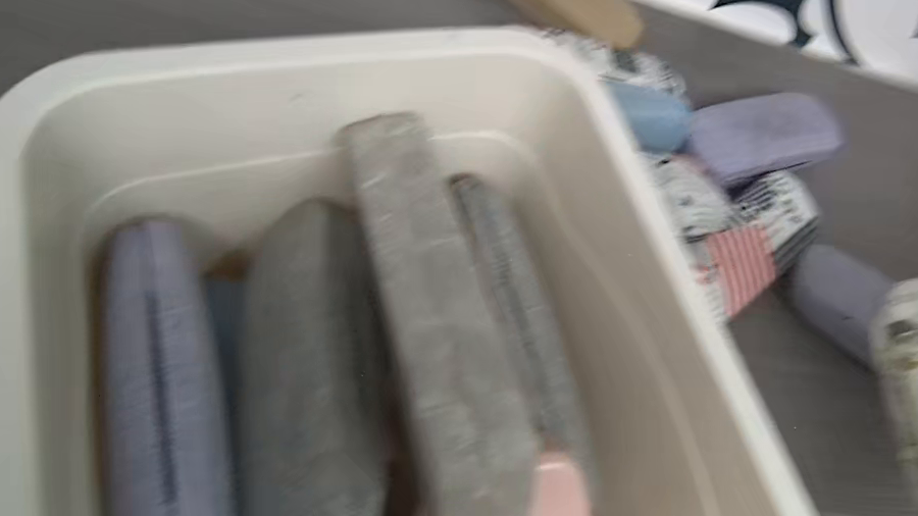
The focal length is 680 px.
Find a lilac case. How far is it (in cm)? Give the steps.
Location: (776, 132)
Edges: (750, 98), (773, 170)
Apparent size = √((773 − 750)² + (170 − 98)²) = 76 px
Real size ≈ 5.7 cm
Depth = focal length × real size / apparent size = 680 × 5.7 / 76 = 51.0 cm
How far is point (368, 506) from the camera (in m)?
0.23
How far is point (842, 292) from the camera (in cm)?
49.5
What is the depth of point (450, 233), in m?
0.25
